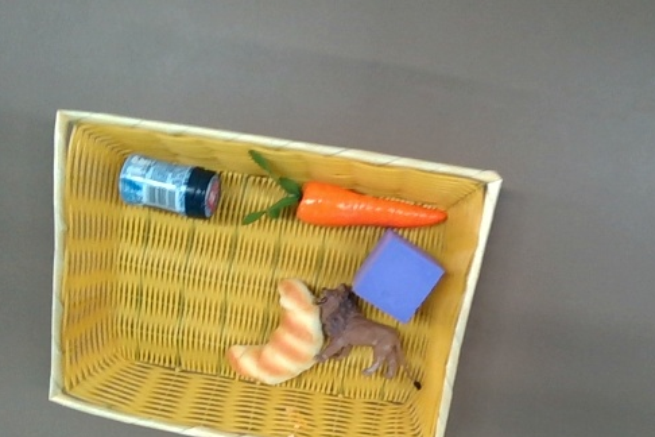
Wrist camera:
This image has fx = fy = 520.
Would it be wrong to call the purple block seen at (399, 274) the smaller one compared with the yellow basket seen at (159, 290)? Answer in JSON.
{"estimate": "no"}

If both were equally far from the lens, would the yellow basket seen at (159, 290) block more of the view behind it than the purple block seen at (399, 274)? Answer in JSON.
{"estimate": "yes"}

